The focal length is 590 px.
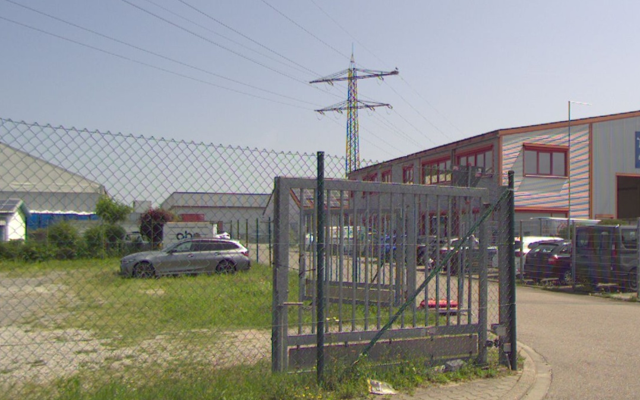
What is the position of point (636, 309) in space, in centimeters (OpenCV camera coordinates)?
(649, 217, 1147)

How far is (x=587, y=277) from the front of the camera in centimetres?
1666

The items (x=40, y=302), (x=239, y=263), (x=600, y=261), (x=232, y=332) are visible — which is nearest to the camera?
(x=232, y=332)

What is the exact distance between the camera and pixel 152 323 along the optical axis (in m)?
11.0

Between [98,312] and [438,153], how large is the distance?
26622mm

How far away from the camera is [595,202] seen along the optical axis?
3209 cm

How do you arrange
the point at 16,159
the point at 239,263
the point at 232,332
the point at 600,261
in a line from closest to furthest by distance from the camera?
the point at 232,332, the point at 600,261, the point at 239,263, the point at 16,159

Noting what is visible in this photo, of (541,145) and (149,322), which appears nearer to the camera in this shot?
(149,322)

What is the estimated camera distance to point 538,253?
61.4ft

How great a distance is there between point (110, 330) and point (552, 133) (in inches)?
1071

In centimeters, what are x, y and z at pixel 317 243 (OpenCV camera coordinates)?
(-1, 37, 519)

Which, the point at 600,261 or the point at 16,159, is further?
the point at 16,159

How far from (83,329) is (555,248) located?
13.7 m

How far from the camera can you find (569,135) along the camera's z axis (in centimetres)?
3171

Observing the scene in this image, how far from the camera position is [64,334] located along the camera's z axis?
1008 centimetres

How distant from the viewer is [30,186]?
6636 centimetres

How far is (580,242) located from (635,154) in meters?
19.8

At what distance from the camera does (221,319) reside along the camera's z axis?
11.2 metres

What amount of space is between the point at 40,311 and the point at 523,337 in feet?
33.7

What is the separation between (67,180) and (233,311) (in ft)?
203

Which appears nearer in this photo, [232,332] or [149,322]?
[232,332]

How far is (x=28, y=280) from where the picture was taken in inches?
783

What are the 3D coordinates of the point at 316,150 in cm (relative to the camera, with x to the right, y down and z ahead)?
(-2, -42, 521)
